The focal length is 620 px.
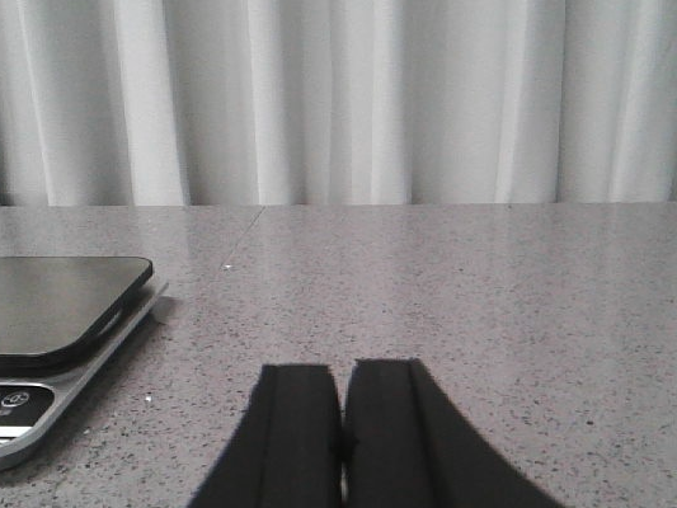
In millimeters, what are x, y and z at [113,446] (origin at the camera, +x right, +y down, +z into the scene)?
(-107, 91, 299)

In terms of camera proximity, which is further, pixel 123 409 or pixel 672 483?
pixel 123 409

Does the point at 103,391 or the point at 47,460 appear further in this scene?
the point at 103,391

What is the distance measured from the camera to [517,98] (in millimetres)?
671

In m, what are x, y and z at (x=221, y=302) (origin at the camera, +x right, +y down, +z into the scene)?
(-0.086, 0.036, 0.460)

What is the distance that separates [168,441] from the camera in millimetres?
302

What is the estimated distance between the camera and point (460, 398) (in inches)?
13.17

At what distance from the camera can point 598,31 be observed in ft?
2.167

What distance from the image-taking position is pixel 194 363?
37.3cm

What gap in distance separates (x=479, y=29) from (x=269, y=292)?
385 mm

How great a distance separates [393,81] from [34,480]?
0.525 metres

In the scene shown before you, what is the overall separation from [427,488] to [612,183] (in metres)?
0.700

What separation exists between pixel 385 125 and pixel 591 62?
0.226m

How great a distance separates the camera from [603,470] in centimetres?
28.0

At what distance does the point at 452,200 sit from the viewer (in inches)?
28.59

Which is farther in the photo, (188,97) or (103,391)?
(188,97)

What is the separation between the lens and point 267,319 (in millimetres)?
431

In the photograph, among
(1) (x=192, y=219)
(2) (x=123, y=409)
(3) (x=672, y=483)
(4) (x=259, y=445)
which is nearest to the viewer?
(4) (x=259, y=445)

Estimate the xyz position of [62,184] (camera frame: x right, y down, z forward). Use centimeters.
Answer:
(-32.6, -8.2, 73.6)

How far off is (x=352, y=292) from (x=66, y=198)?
0.438m

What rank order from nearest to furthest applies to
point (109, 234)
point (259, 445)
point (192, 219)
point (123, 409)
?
1. point (259, 445)
2. point (123, 409)
3. point (109, 234)
4. point (192, 219)

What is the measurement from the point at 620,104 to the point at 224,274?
466mm

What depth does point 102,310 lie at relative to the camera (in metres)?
0.360
